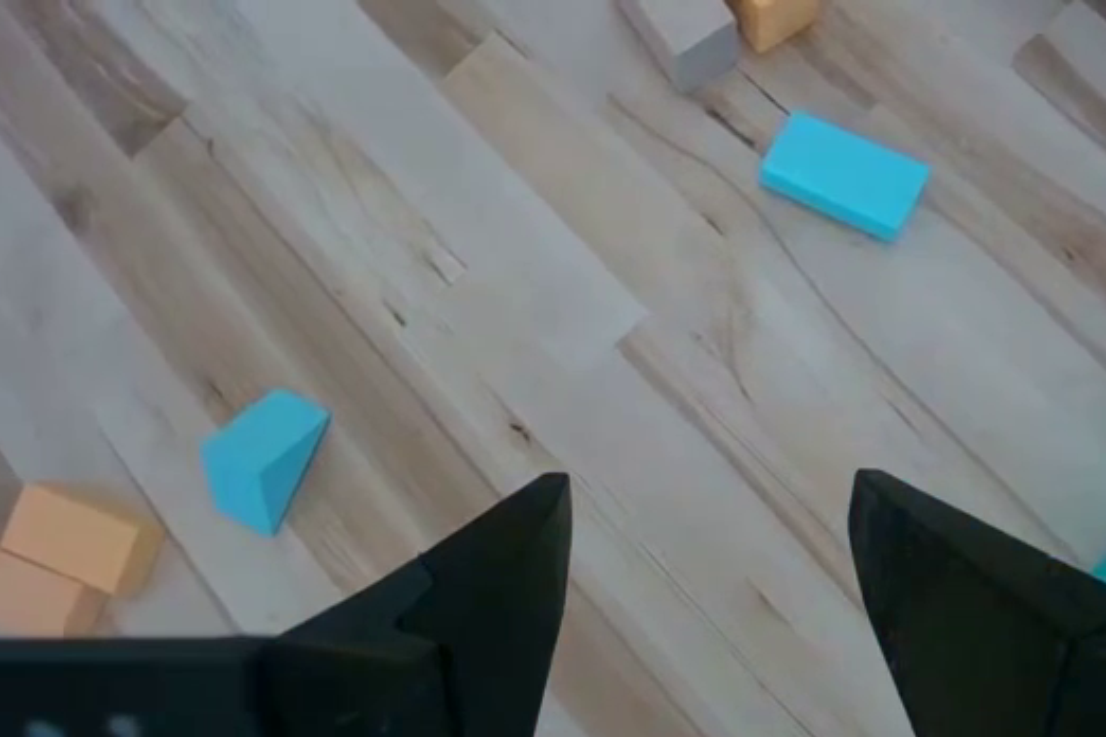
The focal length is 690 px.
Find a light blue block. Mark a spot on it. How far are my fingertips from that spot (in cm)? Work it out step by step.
Where the fingertips would meet: pixel (714, 503), depth ≈ 10.9 cm
Light blue block: pixel (842, 174), depth ≈ 27.1 cm
Ahead = object depth − fingertip depth = 27.1 − 10.9 = 16.2 cm
Right of the fingertips ≈ 6.6 cm
Down from the fingertips ≈ -10.2 cm
Total distance = √(ahead² + right² + down²) = √(16.2² + 6.6² + (-10.2)²) = 20.2 cm
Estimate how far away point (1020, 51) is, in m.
0.28
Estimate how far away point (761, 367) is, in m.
0.28
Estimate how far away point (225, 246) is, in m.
0.32
